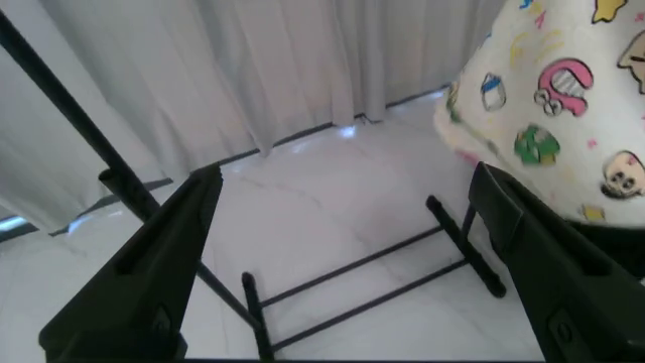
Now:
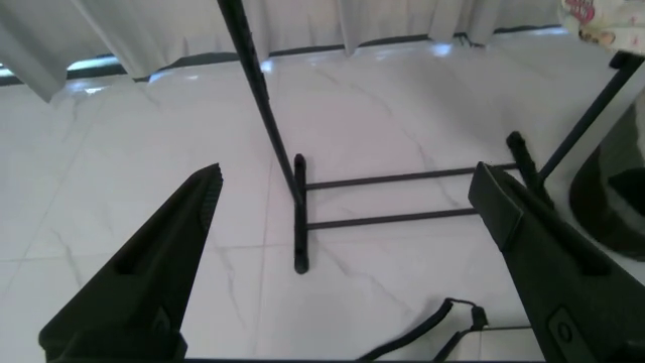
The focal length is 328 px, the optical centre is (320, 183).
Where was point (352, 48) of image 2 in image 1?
[267, 150]
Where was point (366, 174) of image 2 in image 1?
[314, 274]
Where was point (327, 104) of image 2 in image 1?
[259, 210]
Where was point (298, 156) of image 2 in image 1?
[245, 275]
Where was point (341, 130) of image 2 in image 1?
[279, 234]
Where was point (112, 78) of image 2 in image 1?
[22, 238]
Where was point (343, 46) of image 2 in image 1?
[258, 150]
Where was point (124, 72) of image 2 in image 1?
[35, 229]
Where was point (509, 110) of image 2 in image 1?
[420, 175]
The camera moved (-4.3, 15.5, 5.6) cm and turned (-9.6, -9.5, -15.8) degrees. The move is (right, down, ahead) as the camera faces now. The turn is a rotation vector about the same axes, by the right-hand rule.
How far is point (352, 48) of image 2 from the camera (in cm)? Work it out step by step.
In image 1: (267, 150)
Lens distortion: small
With the camera's turn undone = (267, 150) rotated by (9.6, 9.5, 15.8) degrees = (339, 88)
Shift in y = 88 − 48 = 40 px
Pixels from centre = 88 − 183 = -95 px
Depth = (focal length × move down − pixels from centre × move ahead) ÷ shift = (328 × 15.5 − (-95) × 5.6) ÷ 40 = (5084 − (-532)) ÷ 40 = 5616 ÷ 40 = 140.4 cm
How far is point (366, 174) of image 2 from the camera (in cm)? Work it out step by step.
In image 1: (314, 274)
Lens distortion: small
With the camera's turn undone = (314, 274) rotated by (9.6, 9.5, 15.8) degrees = (351, 220)
Shift in y = 220 − 174 = 46 px
Pixels from centre = 220 − 183 = 37 px
Depth = (focal length × move down − pixels from centre × move ahead) ÷ shift = (328 × 15.5 − 37 × 5.6) ÷ 46 = (5084 − 207.2) ÷ 46 = 4876.8 ÷ 46 = 106.0 cm
